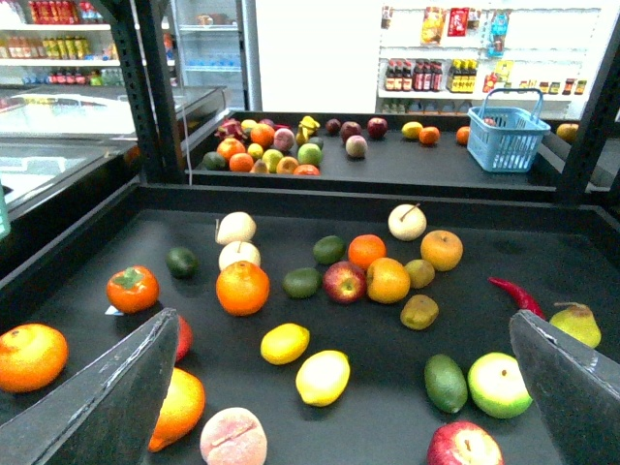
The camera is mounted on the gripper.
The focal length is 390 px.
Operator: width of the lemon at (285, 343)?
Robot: 7.5 centimetres
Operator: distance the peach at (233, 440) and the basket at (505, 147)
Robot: 130.3 centimetres
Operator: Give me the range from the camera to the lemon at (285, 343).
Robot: 59.9 centimetres
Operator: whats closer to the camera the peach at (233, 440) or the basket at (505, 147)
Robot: the peach
